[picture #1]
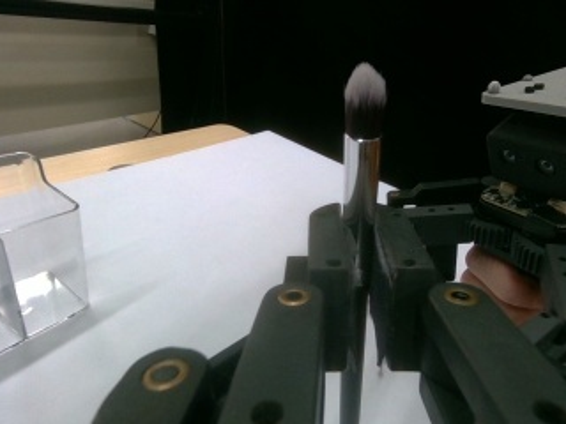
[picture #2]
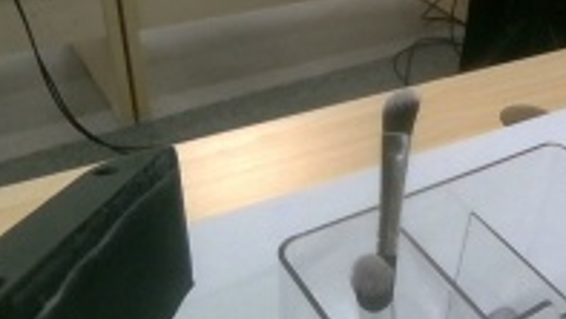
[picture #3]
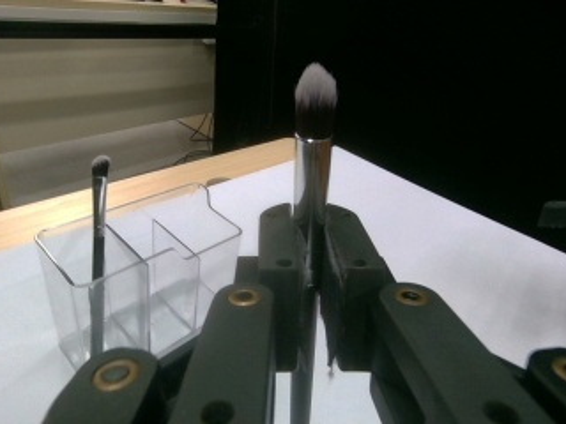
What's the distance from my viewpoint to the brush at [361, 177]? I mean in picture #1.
It's roughly 8.6 cm from the lens.
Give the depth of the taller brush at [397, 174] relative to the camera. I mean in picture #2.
About 20.1 cm.
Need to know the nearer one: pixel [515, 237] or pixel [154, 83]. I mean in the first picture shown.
Pixel [515, 237] is nearer.
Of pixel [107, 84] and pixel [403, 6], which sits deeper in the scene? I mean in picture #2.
pixel [403, 6]
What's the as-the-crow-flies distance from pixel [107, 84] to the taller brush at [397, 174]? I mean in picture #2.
About 146.1 cm.
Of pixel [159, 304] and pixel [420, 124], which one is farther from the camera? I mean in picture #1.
Probably pixel [420, 124].
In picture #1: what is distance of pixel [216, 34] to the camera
134.6 cm or so.
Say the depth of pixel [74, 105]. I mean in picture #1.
Looks like 153.4 cm.
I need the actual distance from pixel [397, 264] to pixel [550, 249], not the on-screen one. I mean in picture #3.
They're about 24.7 cm apart.
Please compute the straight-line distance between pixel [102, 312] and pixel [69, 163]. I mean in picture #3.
About 171.4 cm, straight-line.
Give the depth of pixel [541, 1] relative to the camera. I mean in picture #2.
Somewhere near 138.5 cm.
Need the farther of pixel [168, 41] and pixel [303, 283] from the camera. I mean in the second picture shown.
Pixel [168, 41] lies farther out.
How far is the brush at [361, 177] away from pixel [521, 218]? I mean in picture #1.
I get 13.4 cm.
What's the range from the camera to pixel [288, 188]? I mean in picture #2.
Depth: 40.4 cm.
